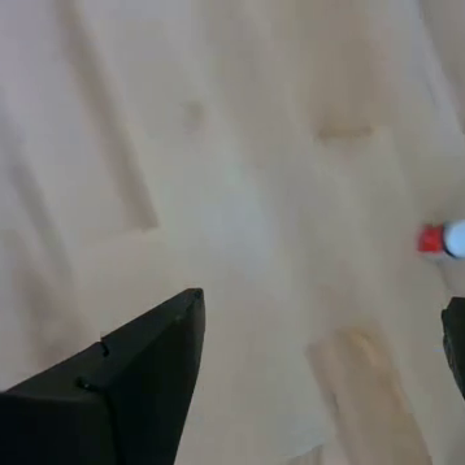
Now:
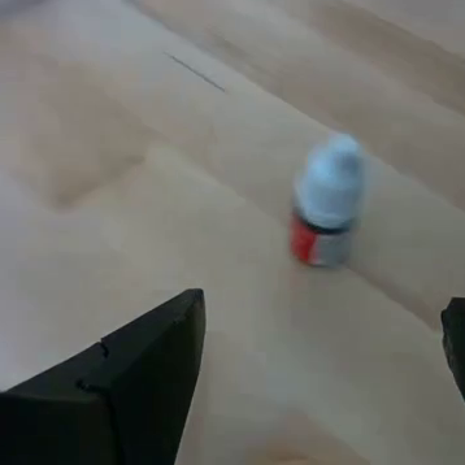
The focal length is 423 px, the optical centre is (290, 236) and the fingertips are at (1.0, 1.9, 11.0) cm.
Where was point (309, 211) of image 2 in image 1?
[450, 243]
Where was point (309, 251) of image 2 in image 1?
[429, 251]
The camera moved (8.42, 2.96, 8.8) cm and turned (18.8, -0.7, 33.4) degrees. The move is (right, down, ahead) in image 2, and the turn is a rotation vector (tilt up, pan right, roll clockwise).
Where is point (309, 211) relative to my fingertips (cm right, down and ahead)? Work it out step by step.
Same point in image 1: (450, 243)
Lens distortion: small
Corrected for the turn = (450, 243) rotated by (-18.8, 0.7, -33.4) degrees = (476, 283)
Parallax in x = 476 − 309 = 167 px
Pixels from centre = 476 − 290 = 186 px
Depth = (focal length × move right − pixels from centre × move ahead) / parallax = (423 × 8.42 − 186 × 8.8) / 167 = (3561.66 − 1636.8) / 167 = 1924.86 / 167 = 11.5 cm
Right of the camera = (x − centre x) × depth / focal length = (309 − 290) × 11.5 / 423 = 0.5 cm
Down from the camera = (y − centre y) × depth / focal length = (211 − 236) × 11.5 / 423 = -0.7 cm
From the fingertips = (right, down, depth) − fingertips = (0.5, -0.7, 11.5) − (1.0, 1.9, 11.0) = (-0.5, -2.6, 0.5) cm
Would the fingertips close on that exact spot? no
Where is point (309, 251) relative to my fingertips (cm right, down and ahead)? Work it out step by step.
Same point in image 1: (429, 251)
Lens distortion: small
Corrected for the turn = (429, 251) rotated by (-18.8, 0.7, -33.4) degrees = (464, 302)
Parallax in x = 464 − 309 = 155 px
Pixels from centre = 464 − 290 = 174 px
Depth = (focal length × move right − pixels from centre × move ahead) / parallax = (423 × 8.42 − 174 × 8.8) / 155 = (3561.66 − 1531.2) / 155 = 2030.46 / 155 = 13.1 cm
Right of the camera = (x − centre x) × depth / focal length = (309 − 290) × 13.1 / 423 = 0.6 cm
Down from the camera = (y − centre y) × depth / focal length = (251 − 236) × 13.1 / 423 = 0.5 cm
From the fingertips = (right, down, depth) − fingertips = (0.6, 0.5, 13.1) − (1.0, 1.9, 11.0) = (-0.4, -1.4, 2.1) cm
Would the fingertips close on that exact spot? no
